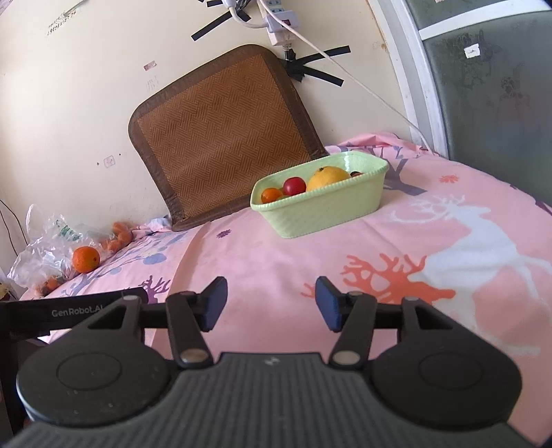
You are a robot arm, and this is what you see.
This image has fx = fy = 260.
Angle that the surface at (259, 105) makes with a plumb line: 4°
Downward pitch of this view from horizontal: 23°
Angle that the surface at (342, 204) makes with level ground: 74°
